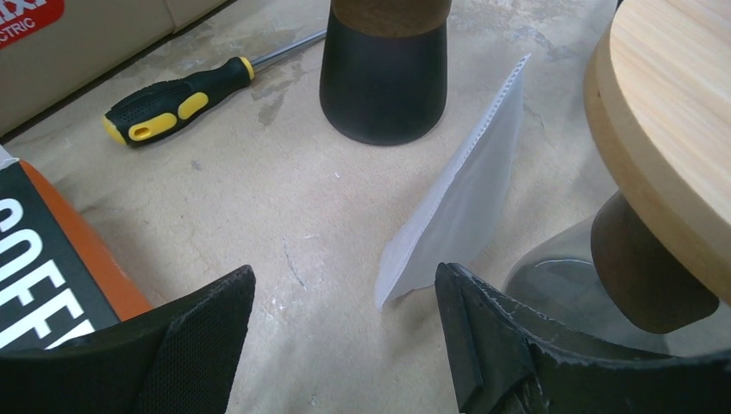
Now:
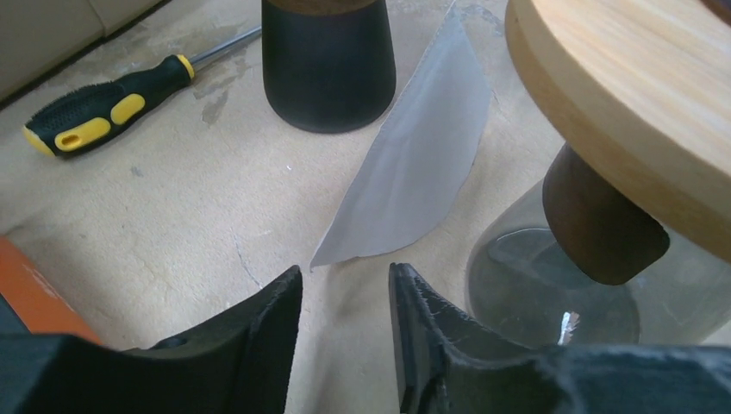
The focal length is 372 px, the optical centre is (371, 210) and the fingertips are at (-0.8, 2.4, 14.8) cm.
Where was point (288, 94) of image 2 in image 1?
[343, 104]
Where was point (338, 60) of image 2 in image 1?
[396, 79]
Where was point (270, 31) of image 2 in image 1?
[333, 45]
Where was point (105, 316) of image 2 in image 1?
[163, 299]
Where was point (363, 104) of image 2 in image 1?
[413, 121]
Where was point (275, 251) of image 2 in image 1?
[320, 255]
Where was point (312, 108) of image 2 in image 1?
[364, 119]
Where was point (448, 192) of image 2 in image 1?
[490, 215]
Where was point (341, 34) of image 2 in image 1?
[402, 54]
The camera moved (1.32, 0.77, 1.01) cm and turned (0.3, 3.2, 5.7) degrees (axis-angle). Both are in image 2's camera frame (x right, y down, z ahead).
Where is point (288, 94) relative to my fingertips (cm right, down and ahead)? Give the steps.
In image 1: (343, 104)
Lens distortion: small
With the camera's turn undone = (343, 104) rotated by (-0.3, -3.2, -5.7) degrees = (312, 110)
Disparity in x = 312 - 288 = 24 px
Pixels from centre = 312 - 371 = -59 px
Depth = (focal length * move right - pixels from centre * move ahead) / disparity = (372 * 1.32 - (-59) * 1.01) / 24 = (491.04 - (-59.59)) / 24 = 550.63 / 24 = 22.9 cm
Right of the camera = (x - centre x) * depth / focal length = (288 - 371) * 22.9 / 372 = -5.1 cm
Down from the camera = (y - centre y) * depth / focal length = (94 - 210) * 22.9 / 372 = -7.1 cm
Offset = (right, down, depth) - fingertips = (-5.1, -7.1, 22.9) - (-0.8, 2.4, 14.8) = (-4.3, -9.5, 8.1) cm
Between the fingers? no
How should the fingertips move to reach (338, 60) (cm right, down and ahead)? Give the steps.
In image 1: (396, 79)
Lens distortion: small
With the camera's turn undone = (396, 79) rotated by (-0.3, -3.2, -5.7) degrees = (362, 81)
Disparity in x = 362 - 338 = 24 px
Pixels from centre = 362 - 371 = -9 px
Depth = (focal length * move right - pixels from centre * move ahead) / disparity = (372 * 1.32 - (-9) * 1.01) / 24 = (491.04 - (-9.09)) / 24 = 500.13 / 24 = 20.8 cm
Right of the camera = (x - centre x) * depth / focal length = (338 - 371) * 20.8 / 372 = -1.8 cm
Down from the camera = (y - centre y) * depth / focal length = (60 - 210) * 20.8 / 372 = -8.4 cm
Offset = (right, down, depth) - fingertips = (-1.8, -8.4, 20.8) - (-0.8, 2.4, 14.8) = (-1.0, -10.8, 6.0) cm
Between the fingers? no
